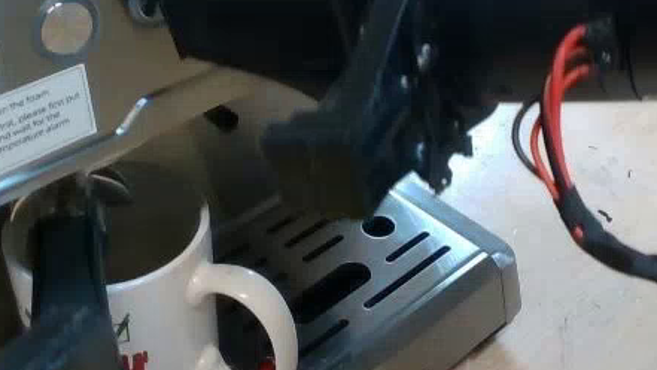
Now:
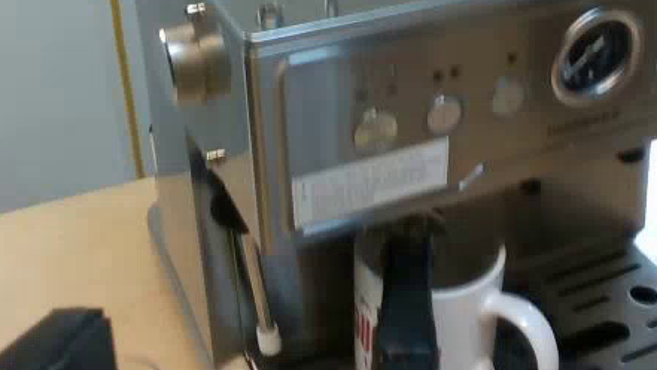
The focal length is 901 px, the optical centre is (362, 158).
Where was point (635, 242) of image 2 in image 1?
hidden
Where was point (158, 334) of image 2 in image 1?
out of view
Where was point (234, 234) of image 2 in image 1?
out of view
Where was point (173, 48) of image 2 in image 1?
out of view
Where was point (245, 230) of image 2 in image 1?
out of view
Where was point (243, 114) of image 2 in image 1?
out of view
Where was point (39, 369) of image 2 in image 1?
on the gripper
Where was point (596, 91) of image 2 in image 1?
out of view
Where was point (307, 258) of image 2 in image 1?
out of view
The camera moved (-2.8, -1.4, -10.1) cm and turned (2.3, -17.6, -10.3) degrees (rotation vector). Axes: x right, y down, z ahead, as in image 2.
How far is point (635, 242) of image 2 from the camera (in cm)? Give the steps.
In image 1: hidden, so can't triangulate
Depth ≈ 63.0 cm
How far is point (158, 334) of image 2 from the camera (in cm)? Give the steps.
In image 1: out of view, so can't triangulate
Depth ≈ 63.3 cm
